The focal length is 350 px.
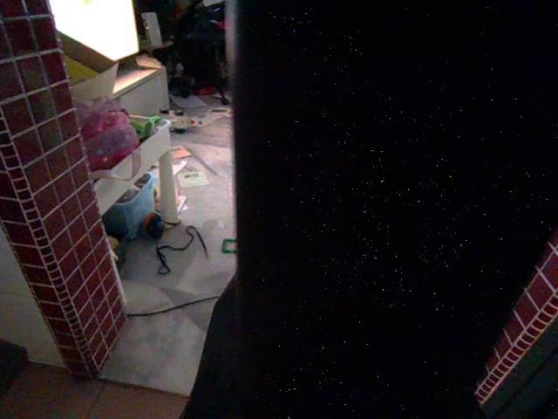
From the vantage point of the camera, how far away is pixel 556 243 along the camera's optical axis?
23.58 inches

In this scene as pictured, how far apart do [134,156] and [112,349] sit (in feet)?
1.685

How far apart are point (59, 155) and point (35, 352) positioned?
0.528 meters

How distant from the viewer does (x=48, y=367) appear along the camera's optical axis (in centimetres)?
87.1

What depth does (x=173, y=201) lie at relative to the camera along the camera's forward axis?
1323mm

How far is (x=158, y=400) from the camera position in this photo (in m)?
0.830

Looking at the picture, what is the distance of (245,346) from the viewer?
65mm

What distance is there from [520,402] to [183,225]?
3.709ft

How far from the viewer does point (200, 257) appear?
4.066 ft

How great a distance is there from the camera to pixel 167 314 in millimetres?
1029

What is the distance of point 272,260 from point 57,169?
2.270ft

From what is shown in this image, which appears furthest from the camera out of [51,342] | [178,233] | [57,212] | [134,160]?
[178,233]

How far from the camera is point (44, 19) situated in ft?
1.806

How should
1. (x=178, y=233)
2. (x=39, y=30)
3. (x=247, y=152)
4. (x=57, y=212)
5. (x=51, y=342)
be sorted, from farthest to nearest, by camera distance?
(x=178, y=233)
(x=51, y=342)
(x=57, y=212)
(x=39, y=30)
(x=247, y=152)

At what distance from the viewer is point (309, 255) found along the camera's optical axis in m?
0.058

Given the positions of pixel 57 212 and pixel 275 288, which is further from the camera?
pixel 57 212

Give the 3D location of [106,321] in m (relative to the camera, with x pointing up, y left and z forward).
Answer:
(-0.290, 0.426, 0.876)

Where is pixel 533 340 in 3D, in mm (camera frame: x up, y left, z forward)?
(-239, -446, 619)

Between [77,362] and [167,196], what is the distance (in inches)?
24.68

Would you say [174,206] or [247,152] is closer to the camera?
[247,152]

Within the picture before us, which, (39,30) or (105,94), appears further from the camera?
(105,94)

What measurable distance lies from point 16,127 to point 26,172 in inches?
2.83

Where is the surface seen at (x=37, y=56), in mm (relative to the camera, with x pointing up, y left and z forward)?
(228, 371, 546)
